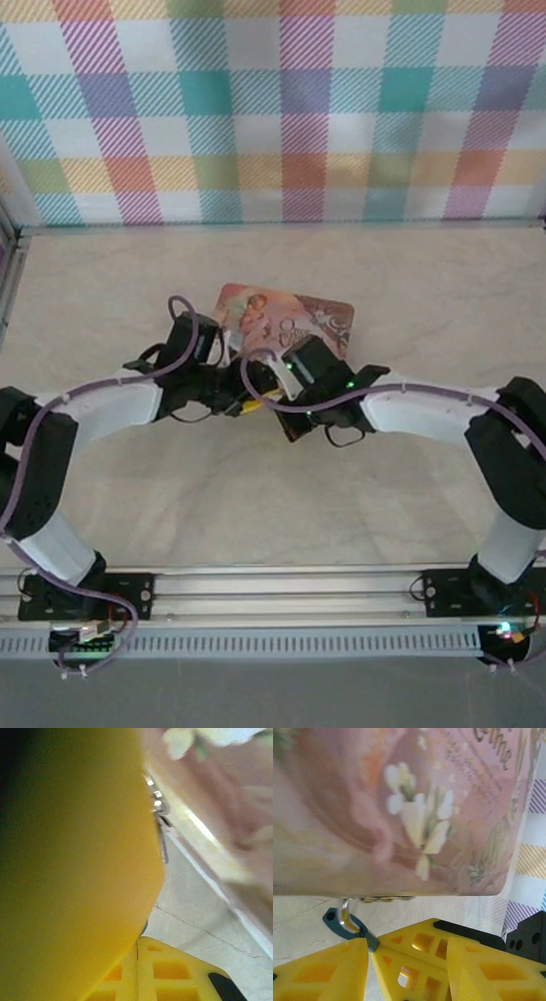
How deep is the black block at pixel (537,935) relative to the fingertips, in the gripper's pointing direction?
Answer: 0.9 in
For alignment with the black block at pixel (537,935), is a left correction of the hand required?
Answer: No
